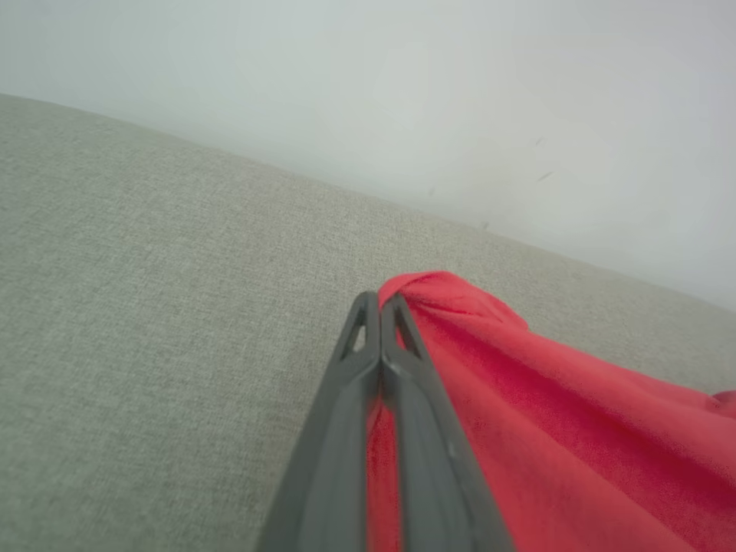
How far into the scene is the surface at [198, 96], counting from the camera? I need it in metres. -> 0.401 m
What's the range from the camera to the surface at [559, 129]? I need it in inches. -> 16.1 in
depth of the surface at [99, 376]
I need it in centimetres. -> 13.3 cm
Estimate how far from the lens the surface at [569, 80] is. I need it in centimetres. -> 37.7 cm
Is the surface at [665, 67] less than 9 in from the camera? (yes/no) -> no
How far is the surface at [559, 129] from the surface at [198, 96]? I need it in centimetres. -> 39.5 cm
